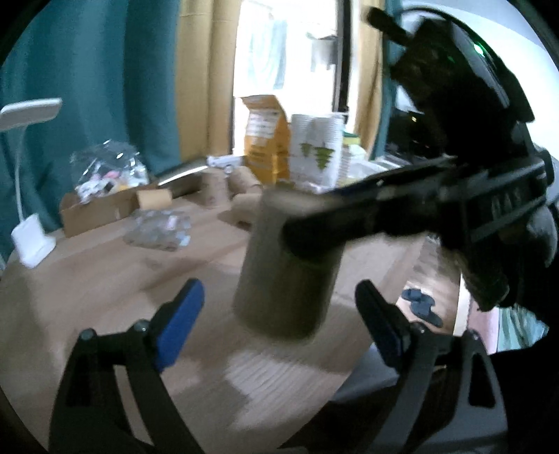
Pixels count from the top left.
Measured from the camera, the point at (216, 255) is 0.333 m away.
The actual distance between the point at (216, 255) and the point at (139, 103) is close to 0.431 m.
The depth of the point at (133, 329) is 0.067 m.
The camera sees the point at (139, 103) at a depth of 0.383 m.
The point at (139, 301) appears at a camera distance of 0.228 m.
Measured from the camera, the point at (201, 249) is 0.342 m away.
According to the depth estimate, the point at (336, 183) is 0.541 m from the camera.
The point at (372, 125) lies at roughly 1.147 m from the camera.
